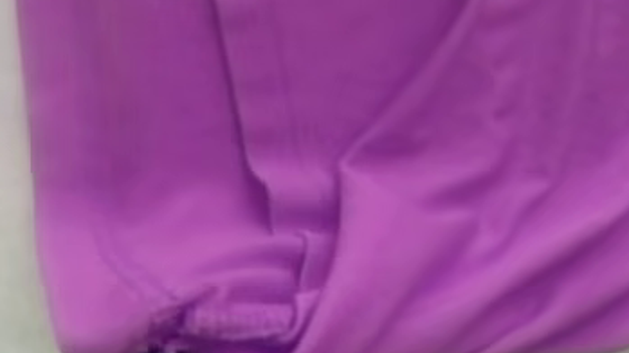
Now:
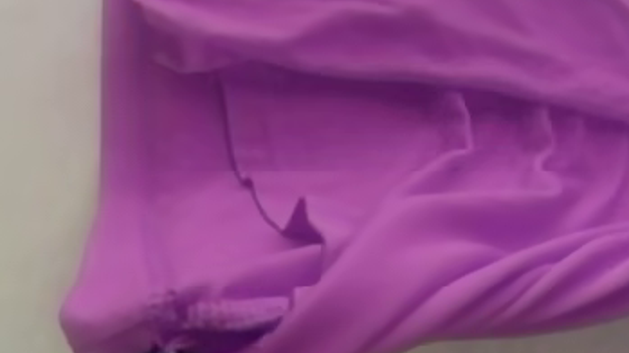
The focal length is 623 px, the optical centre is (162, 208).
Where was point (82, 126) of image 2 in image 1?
out of view
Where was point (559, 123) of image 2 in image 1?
out of view
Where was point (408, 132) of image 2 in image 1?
out of view
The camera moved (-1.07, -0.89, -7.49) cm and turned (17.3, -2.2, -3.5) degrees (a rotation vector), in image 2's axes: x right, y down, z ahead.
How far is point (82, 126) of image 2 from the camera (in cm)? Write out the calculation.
In image 1: out of view, so can't triangulate
Depth by eye ≈ 26.3 cm
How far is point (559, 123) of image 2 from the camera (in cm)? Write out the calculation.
In image 1: out of view, so can't triangulate
Depth by eye ≈ 28.8 cm
